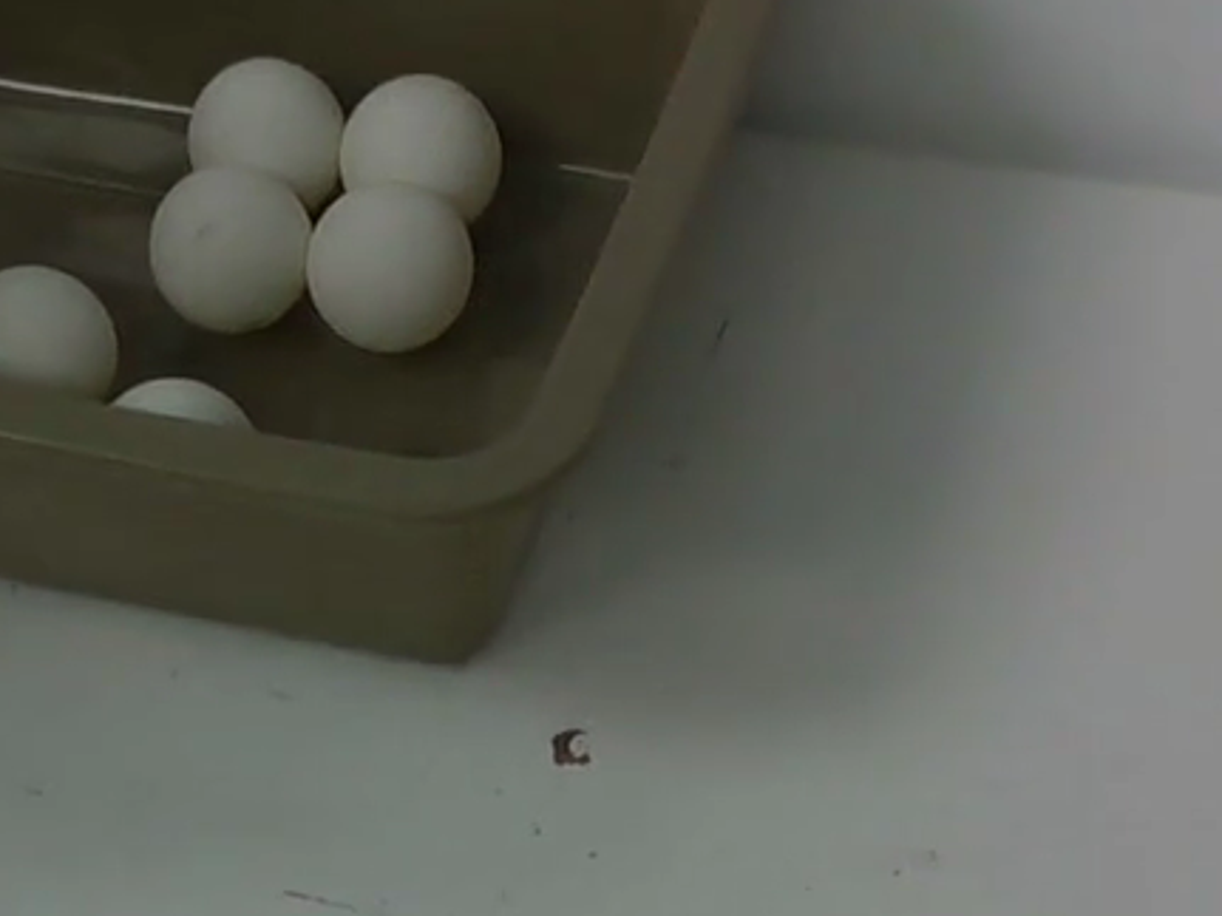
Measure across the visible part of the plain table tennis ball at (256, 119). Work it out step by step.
Actual span: about 3.7 cm
Edges: (199, 99), (338, 149)
Apparent span = sqrt((338 - 199)^2 + (149 - 99)^2) = 148 px
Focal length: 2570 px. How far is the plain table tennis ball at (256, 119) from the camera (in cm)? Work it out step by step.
Depth = focal length * actual span / apparent span = 2570 * 3.7 / 148 = 64.2 cm
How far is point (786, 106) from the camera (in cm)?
67.0
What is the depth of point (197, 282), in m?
0.621
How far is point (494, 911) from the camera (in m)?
0.538
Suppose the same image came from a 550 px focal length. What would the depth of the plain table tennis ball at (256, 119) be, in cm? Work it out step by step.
Depth = focal length * actual span / apparent span = 550 * 3.7 / 148 = 13.8 cm
